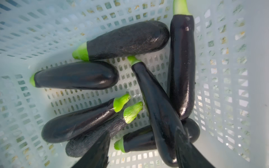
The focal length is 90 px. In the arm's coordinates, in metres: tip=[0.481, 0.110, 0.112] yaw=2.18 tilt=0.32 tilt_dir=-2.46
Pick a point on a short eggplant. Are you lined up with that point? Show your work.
Short eggplant: pixel (140, 141)
Spot straight below the gripper: (141, 106)
Error right in the image ≈ -0.002 m
Error up in the image ≈ -0.048 m
Image right, in the arm's axes = (cos(yaw), sin(yaw)) = (cos(2.18), sin(2.18)) = (-0.572, 0.820)
Image up, in the arm's axes = (-sin(yaw), cos(yaw)) = (-0.820, -0.572)
Move = error right × image right + error up × image up = -0.002 × (-0.572, 0.820) + (-0.048) × (-0.820, -0.572) = (0.041, 0.026) m
New position = tip + move = (0.481, 0.110) + (0.041, 0.026) = (0.522, 0.136) m
Length of the move = √(0.041² + 0.026²) = 0.049 m
Lined up (within 0.02 m)? 0.049 ≥ 0.02, so no
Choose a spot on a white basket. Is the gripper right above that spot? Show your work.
White basket: pixel (226, 72)
Spot straight below the gripper: (141, 106)
Error right in the image ≈ 0.098 m
Error up in the image ≈ 0.060 m
Image right, in the arm's axes = (cos(yaw), sin(yaw)) = (cos(2.18), sin(2.18)) = (-0.572, 0.820)
Image up, in the arm's axes = (-sin(yaw), cos(yaw)) = (-0.820, -0.572)
Move = error right × image right + error up × image up = 0.098 × (-0.572, 0.820) + 0.060 × (-0.820, -0.572) = (-0.105, 0.046) m
New position = tip + move = (0.481, 0.110) + (-0.105, 0.046) = (0.376, 0.156) m
Length of the move = √((-0.105)² + 0.046²) = 0.115 m
Lined up (within 0.02 m)? 0.115 ≥ 0.02, so no
